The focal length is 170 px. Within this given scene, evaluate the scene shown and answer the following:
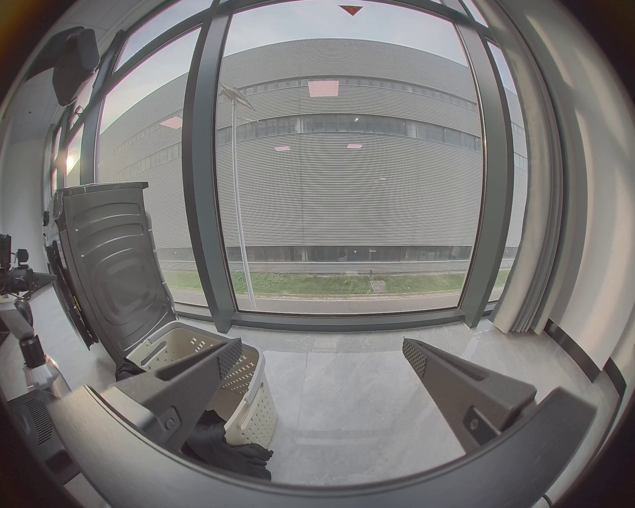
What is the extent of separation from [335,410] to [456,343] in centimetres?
71.1

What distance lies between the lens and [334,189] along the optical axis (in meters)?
0.739

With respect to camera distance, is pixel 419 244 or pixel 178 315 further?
pixel 178 315

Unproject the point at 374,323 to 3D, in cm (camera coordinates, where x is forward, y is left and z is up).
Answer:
(87.2, -30.6, -37.7)

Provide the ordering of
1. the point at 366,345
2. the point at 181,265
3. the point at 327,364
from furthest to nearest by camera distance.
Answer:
1. the point at 181,265
2. the point at 366,345
3. the point at 327,364

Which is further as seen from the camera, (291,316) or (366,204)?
(291,316)

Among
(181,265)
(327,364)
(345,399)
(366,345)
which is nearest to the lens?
(345,399)

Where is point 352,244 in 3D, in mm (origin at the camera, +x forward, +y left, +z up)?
(817, -163, 43)

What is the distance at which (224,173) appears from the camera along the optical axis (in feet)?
2.393

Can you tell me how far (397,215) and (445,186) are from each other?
1.010 ft

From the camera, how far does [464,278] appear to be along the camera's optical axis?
846 millimetres

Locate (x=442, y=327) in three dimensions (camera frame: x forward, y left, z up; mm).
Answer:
(825, -728, -429)

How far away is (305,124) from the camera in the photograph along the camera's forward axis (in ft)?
2.125

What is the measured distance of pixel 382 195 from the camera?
73.7 cm

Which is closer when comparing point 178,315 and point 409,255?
point 409,255

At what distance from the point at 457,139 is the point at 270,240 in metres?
1.084

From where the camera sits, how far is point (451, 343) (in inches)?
27.68

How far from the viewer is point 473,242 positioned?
77.8cm

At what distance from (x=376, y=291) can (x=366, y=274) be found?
124 mm

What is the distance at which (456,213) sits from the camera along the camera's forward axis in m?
0.736

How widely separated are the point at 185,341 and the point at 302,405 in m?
0.468

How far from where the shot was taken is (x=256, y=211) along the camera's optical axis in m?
0.785

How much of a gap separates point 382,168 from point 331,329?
2.769 ft
